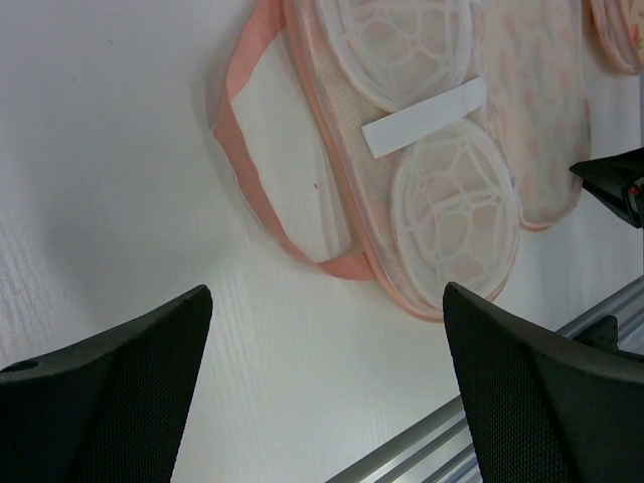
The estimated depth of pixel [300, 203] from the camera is twenty-five centimetres.
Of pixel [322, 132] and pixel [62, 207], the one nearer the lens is pixel [62, 207].
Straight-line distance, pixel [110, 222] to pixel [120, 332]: twelve centimetres.
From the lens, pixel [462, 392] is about thirteen centimetres away.
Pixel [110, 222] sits nineteen centimetres from the camera.
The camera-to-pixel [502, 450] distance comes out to ten centimetres.
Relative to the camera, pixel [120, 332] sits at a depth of ten centimetres.
